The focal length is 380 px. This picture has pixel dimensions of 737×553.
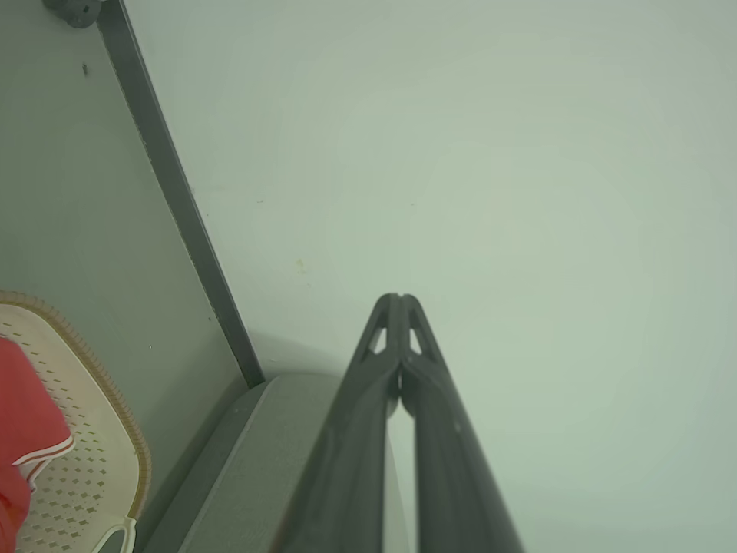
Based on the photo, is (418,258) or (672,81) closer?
(672,81)

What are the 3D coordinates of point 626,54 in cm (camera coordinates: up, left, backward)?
(21.8, -25.2, -34.8)

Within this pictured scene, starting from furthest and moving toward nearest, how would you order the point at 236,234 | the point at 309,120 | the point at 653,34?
the point at 236,234 → the point at 309,120 → the point at 653,34

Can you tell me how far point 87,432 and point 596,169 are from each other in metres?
0.607

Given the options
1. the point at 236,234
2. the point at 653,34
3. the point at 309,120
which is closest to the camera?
the point at 653,34

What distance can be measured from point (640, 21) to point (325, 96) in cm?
33.1

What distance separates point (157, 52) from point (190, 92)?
5.8cm

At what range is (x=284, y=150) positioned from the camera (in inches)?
19.49

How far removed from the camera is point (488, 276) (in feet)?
1.623

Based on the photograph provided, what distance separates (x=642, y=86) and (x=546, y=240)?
18.3cm

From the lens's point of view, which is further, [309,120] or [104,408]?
[309,120]

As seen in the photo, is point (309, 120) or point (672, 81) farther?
point (309, 120)

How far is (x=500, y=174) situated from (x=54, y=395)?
51.7 cm

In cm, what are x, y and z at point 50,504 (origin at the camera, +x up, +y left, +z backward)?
(-24.3, 34.0, -38.8)

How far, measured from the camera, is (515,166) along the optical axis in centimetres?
42.6

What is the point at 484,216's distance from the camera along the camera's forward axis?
46.2 cm

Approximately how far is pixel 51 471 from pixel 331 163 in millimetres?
469

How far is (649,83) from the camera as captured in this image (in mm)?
352

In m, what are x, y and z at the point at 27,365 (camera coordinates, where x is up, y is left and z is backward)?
(-0.077, 0.295, -0.324)

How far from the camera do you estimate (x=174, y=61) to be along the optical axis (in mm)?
473

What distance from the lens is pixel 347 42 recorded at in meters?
0.419

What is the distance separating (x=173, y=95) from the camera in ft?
1.597

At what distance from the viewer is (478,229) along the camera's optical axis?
47.1 cm
